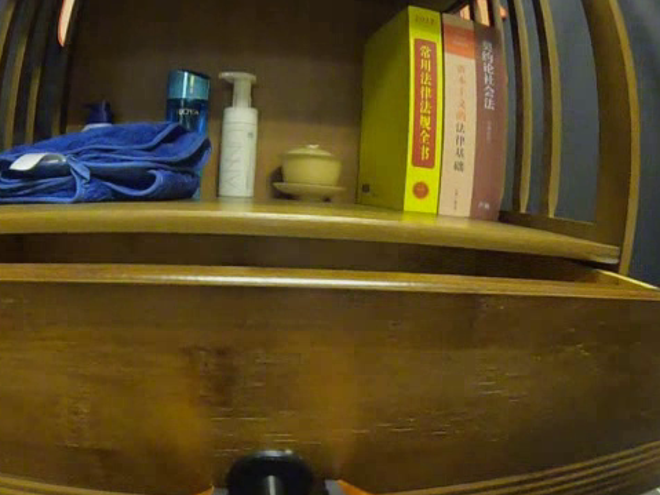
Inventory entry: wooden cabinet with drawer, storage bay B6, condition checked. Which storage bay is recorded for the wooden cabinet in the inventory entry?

The recorded storage bay is B6.

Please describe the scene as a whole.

A brown wooden cabinet is seen from close up, with a wide drawer front filling the lower part of the view. On the shelf above it, from left to right, are a folded blue cloth, a blue bottle, a white pump bottle, a pale lidded cup and a row of thick books with Chinese titles. Part of a dark object is visible at the bottom edge.

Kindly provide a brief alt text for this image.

A wooden shelf with books, bottles, a lidded cup and a blue cloth above a drawer.

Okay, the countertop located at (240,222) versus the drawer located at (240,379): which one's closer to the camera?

The drawer.

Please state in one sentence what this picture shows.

The picture shows a piece of wooden furniture with a drawer below a shelf that holds a blue cloth, bottles, a small lidded cup and several thick books.

